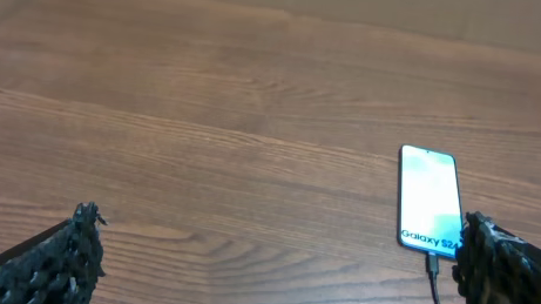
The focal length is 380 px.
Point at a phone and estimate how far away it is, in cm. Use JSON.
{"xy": [431, 222], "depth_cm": 45.1}
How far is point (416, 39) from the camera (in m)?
0.788
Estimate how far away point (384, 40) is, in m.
0.771
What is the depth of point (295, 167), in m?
0.500
